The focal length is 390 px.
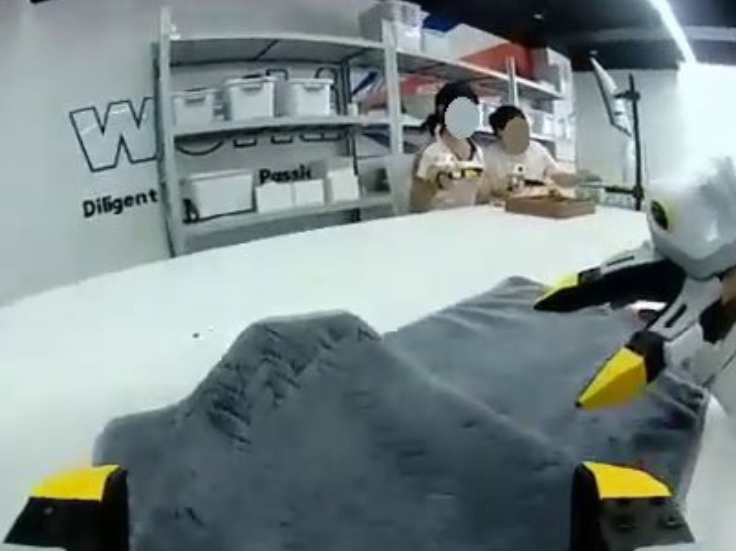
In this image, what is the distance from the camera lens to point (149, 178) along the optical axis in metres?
2.25

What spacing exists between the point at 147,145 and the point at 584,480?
9.099ft

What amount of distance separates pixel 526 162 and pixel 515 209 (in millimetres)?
901

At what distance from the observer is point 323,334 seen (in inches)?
12.91

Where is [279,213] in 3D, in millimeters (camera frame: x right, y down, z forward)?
(-545, -389, 2333)

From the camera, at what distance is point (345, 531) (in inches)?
6.77

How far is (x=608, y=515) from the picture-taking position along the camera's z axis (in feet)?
0.23

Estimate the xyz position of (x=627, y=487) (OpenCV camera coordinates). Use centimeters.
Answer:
(7.4, 5.7, 7.8)

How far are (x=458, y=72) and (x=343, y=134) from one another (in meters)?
1.24

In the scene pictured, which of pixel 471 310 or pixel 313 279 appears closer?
pixel 471 310

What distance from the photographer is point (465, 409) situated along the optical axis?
0.25 m

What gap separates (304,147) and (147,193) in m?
1.25

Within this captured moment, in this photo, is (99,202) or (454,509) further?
(99,202)

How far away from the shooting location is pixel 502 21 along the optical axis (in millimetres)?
3707

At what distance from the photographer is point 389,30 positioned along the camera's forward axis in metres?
2.37

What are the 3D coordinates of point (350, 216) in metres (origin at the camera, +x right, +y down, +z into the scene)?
(-0.141, -0.485, 3.178)

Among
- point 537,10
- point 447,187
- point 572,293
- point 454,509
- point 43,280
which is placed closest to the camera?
point 454,509

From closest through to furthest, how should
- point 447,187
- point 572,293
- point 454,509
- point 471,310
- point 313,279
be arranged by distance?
point 454,509, point 572,293, point 471,310, point 313,279, point 447,187

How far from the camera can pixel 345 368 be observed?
31.7cm

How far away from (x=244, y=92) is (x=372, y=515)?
2.21 meters

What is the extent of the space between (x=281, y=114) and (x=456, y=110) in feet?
3.72

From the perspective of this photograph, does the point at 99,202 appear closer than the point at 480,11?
Yes

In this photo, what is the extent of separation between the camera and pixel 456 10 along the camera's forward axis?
3.43 m
